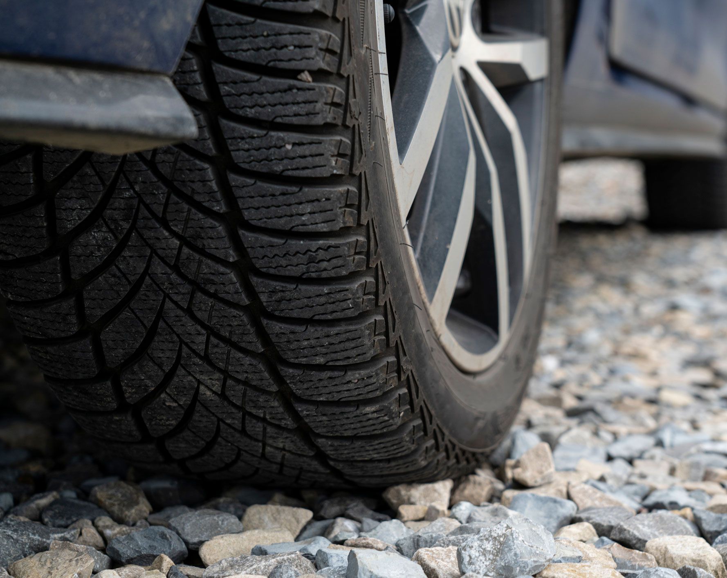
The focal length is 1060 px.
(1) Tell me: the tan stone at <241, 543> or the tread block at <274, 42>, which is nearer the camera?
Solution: The tread block is in front.
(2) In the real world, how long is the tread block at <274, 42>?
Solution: About 5.0 centimeters.
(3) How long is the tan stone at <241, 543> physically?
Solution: Estimated 4.4 centimeters.
